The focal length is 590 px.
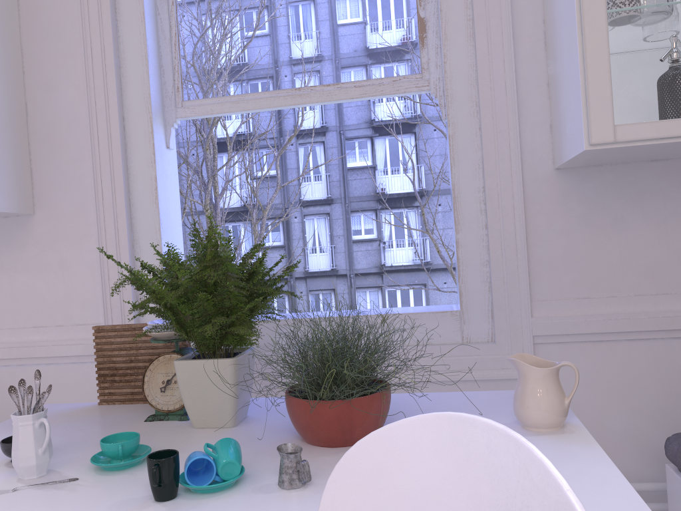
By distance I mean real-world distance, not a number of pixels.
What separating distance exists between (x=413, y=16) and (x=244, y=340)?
1282 millimetres

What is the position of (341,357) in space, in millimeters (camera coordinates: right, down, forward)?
(2, 222, 1283)

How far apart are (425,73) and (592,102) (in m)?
0.72

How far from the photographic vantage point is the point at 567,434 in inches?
48.2

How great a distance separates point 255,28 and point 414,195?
3.25 metres

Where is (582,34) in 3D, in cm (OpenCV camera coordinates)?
(59, -54, 145)

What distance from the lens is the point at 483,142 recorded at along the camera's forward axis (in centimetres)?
187

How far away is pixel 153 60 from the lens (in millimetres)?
2122

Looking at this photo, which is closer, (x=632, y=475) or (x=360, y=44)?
(x=632, y=475)

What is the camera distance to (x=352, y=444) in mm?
1240

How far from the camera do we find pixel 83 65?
6.77 feet

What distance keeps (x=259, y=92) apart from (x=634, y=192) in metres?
1.30

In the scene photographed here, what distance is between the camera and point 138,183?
210 centimetres

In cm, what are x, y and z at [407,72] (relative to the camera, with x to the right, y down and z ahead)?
(23, -63, 205)

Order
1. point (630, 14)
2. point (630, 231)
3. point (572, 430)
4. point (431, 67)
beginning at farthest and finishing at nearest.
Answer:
point (431, 67), point (630, 231), point (630, 14), point (572, 430)

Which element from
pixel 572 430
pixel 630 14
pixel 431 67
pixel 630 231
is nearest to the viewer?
pixel 572 430

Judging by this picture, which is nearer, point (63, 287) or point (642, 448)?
point (642, 448)

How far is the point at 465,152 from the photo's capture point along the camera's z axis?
1.91 metres

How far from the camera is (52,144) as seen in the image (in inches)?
83.0

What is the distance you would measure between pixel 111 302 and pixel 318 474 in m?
1.27

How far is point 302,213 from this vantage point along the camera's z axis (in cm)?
539

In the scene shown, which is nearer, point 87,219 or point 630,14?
point 630,14

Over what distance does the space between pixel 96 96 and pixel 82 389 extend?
1043 millimetres
